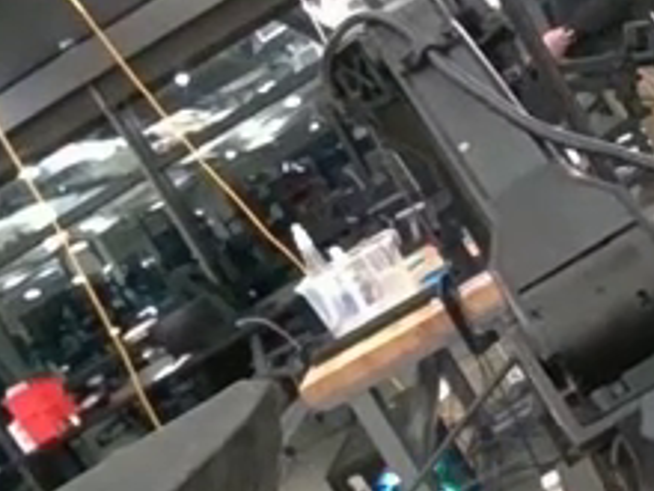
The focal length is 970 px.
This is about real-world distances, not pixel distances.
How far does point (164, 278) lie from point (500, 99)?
166.12 inches

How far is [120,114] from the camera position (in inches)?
177.80

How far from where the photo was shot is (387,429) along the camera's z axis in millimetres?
1961

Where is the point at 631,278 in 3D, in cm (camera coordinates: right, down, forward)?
(11.2, 1.2, 34.4)

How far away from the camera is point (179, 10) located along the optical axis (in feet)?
14.528

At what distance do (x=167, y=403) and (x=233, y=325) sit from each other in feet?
1.656

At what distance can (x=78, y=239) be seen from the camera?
15.046ft

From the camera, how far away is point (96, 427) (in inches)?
173.72

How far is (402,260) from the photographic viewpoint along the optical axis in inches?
87.29

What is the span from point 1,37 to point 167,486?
4.796 metres

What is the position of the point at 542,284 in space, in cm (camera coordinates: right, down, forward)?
(8.3, 1.5, 36.1)

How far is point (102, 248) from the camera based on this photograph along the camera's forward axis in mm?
4572

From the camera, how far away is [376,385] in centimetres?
195.3

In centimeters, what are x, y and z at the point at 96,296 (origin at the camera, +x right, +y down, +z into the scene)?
(-103.1, 23.4, 460.1)

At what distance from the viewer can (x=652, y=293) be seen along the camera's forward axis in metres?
0.337

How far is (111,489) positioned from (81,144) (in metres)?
4.631
